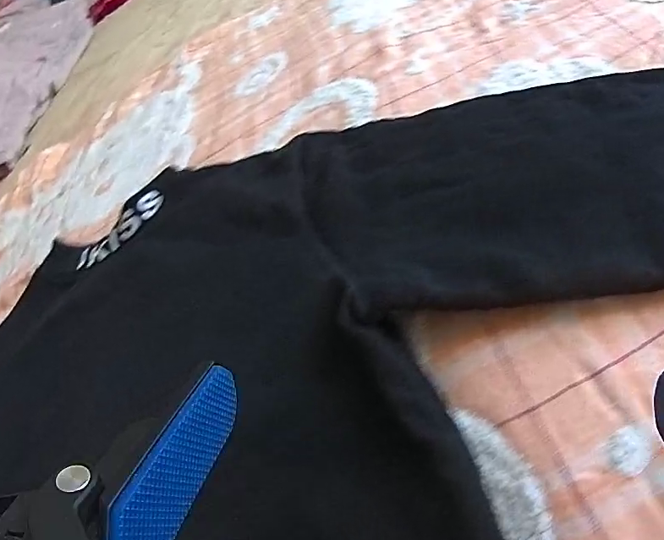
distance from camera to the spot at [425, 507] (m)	0.172
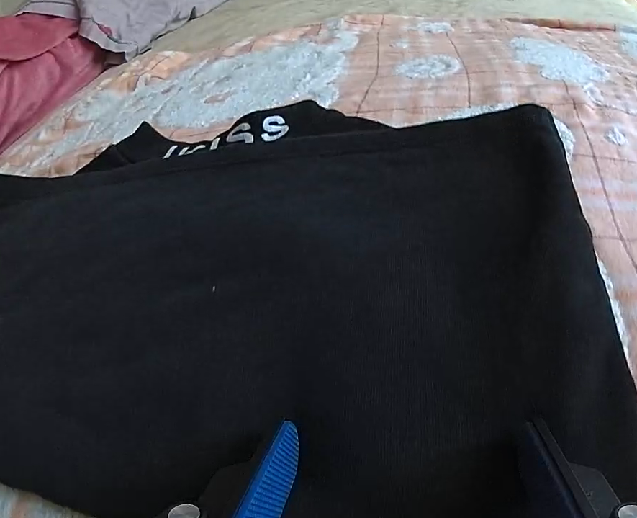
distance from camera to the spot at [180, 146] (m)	0.300
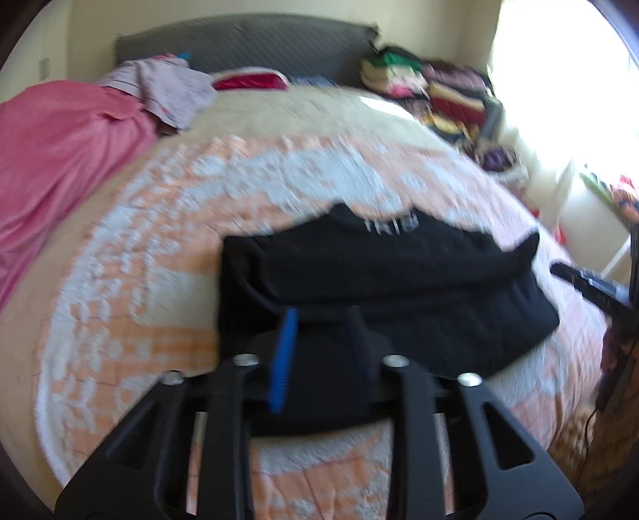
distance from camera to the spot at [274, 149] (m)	0.496
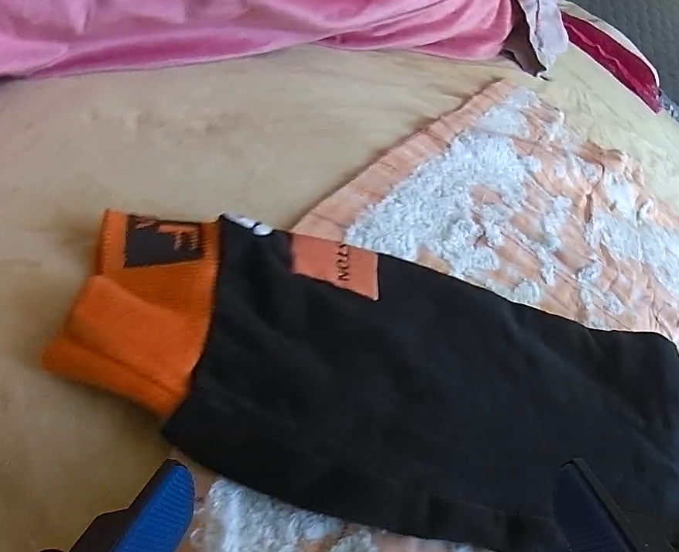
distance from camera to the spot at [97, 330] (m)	0.140
